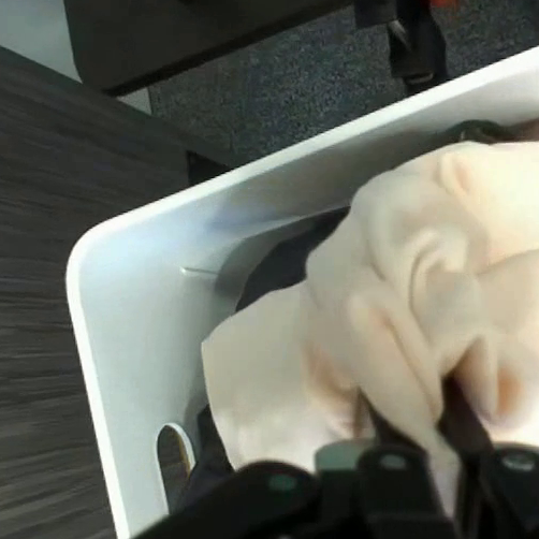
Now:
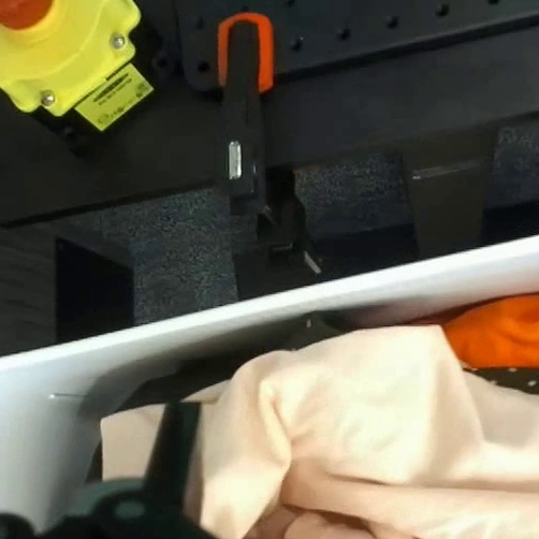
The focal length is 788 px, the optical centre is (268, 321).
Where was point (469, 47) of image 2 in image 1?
out of view
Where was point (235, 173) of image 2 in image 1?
out of view
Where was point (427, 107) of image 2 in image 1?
out of view
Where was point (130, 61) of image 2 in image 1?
out of view
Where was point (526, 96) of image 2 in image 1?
out of view
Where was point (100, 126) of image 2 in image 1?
out of view
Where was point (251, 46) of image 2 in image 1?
out of view
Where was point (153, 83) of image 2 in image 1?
out of view
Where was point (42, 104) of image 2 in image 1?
out of view
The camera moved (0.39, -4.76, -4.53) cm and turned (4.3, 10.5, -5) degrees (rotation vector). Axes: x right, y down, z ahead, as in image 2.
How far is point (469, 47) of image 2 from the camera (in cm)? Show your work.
Same point in image 1: out of view, so can't triangulate
Depth by eye: about 40.6 cm
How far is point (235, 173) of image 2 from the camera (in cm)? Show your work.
Same point in image 1: out of view, so can't triangulate
Depth by eye: about 38.2 cm
